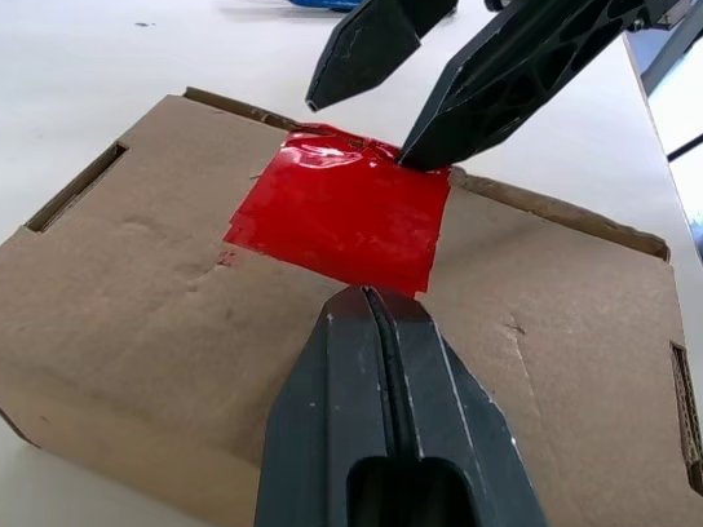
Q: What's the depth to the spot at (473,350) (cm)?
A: 10.4 cm
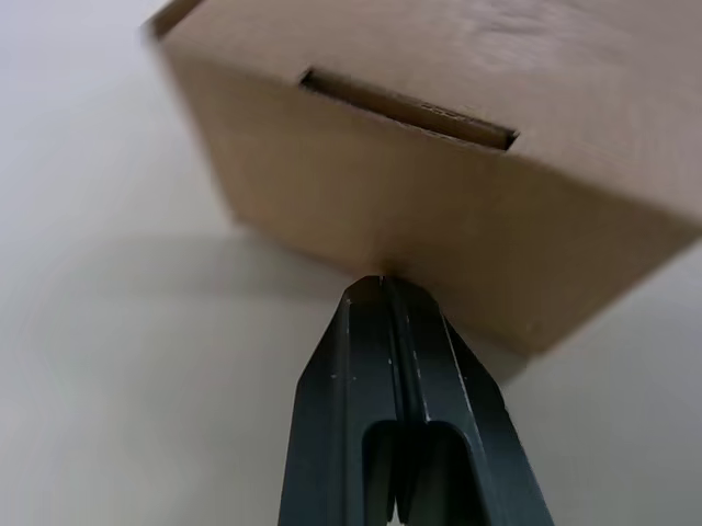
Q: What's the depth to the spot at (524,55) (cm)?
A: 7.8 cm
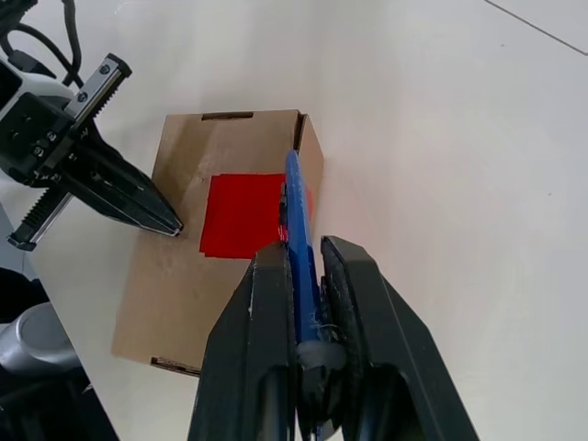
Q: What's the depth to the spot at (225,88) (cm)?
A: 31.0 cm
